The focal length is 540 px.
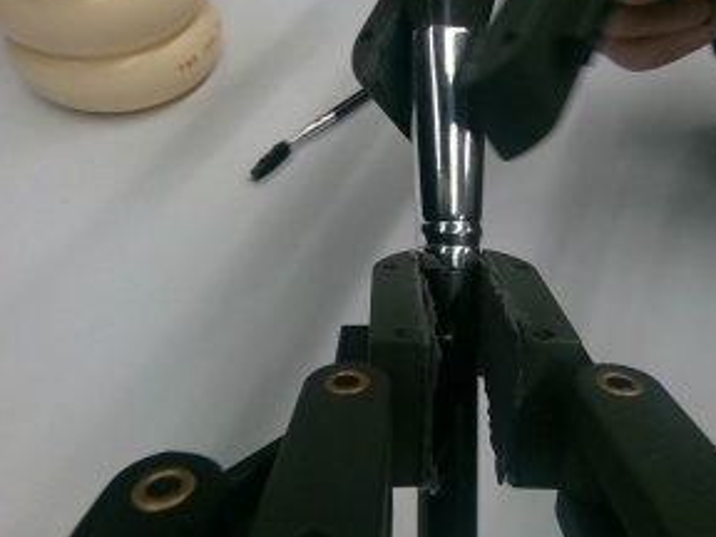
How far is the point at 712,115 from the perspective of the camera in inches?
11.28

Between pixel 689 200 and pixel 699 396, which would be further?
pixel 689 200

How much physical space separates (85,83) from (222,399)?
6.58 inches

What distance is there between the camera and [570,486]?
0.068 m

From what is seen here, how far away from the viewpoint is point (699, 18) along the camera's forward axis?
0.516 feet

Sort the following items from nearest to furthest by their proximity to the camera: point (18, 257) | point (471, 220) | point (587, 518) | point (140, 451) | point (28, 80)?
point (587, 518) < point (471, 220) < point (140, 451) < point (18, 257) < point (28, 80)

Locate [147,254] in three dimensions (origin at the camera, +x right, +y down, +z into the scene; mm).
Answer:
(-89, -6, 237)

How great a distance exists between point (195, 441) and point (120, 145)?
6.08 inches

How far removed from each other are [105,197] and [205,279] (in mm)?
67

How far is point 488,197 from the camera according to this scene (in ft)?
0.835

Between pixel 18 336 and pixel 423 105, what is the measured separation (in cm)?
19.5

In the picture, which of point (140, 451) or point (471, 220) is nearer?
point (471, 220)

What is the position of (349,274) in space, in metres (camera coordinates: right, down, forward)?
(-0.003, 0.003, 0.232)

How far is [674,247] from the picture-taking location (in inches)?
9.41

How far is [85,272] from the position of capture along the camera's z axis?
23.3 cm

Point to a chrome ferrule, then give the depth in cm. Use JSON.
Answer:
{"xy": [446, 152], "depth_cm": 9.3}

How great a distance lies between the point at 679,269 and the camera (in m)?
0.232

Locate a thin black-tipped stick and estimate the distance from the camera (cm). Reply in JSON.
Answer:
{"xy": [304, 135], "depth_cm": 27.4}

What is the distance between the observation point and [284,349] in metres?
0.214
